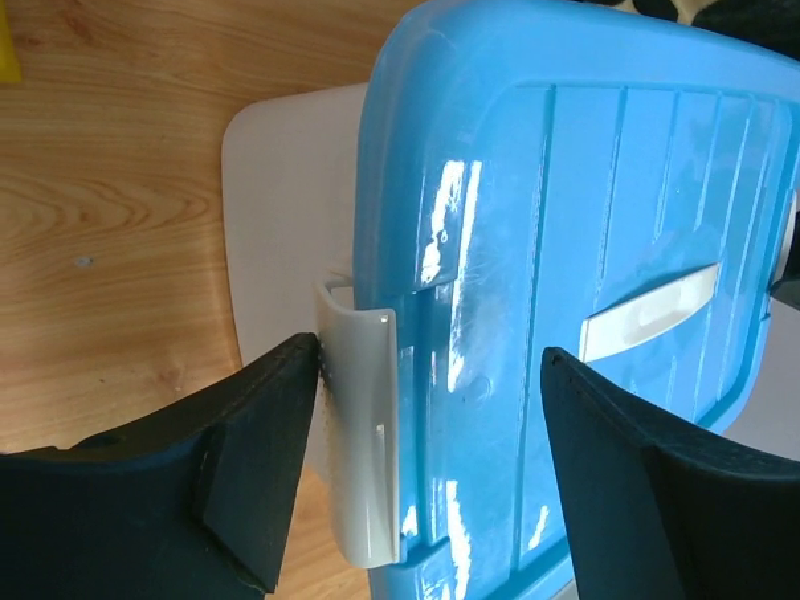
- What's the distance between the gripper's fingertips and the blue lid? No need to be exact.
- Something like 77 millimetres.
